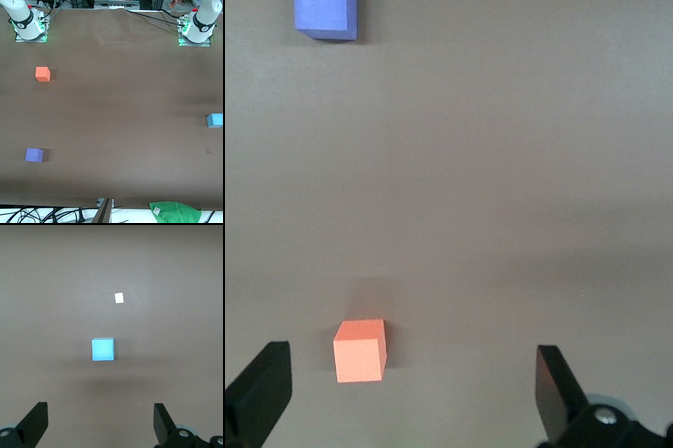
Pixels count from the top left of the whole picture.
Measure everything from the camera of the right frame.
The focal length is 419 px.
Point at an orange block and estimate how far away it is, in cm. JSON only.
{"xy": [361, 350], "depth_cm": 56.0}
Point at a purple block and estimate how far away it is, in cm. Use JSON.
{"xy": [325, 4], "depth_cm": 47.5}
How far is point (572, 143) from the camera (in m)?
0.571
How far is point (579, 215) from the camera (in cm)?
59.0
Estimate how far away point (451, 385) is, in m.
0.636
